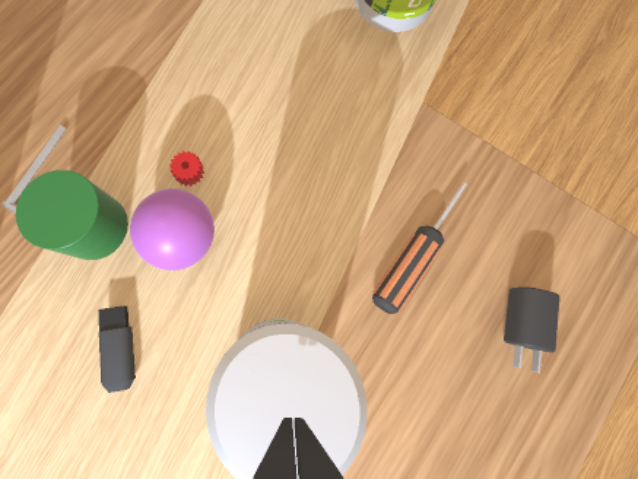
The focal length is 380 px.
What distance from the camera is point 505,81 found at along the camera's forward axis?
53.38 inches

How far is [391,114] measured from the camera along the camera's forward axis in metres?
0.320

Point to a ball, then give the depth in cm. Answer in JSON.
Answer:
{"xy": [171, 230], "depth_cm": 22.3}

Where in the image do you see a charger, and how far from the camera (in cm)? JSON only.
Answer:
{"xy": [532, 323], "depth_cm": 27.8}

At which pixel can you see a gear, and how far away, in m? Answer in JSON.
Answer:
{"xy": [184, 164], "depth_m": 0.277}

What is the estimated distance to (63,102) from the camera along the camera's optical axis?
0.938ft

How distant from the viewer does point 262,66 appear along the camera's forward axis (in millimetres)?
313

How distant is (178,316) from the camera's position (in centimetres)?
26.7

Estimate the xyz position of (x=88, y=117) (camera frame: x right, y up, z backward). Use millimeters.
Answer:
(-193, 102, -287)

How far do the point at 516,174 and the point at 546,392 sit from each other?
0.163 metres

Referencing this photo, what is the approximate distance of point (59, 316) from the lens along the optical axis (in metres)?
0.255

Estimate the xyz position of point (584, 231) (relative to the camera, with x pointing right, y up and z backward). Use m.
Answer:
(0.202, 0.008, -0.326)

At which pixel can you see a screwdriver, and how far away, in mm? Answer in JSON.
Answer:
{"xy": [410, 265], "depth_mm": 280}

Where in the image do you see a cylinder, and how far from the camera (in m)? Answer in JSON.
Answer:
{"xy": [70, 216], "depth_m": 0.218}

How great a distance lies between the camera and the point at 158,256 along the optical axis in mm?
228

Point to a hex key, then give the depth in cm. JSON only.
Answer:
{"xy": [32, 170], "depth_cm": 26.8}

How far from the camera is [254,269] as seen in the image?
28.1 centimetres
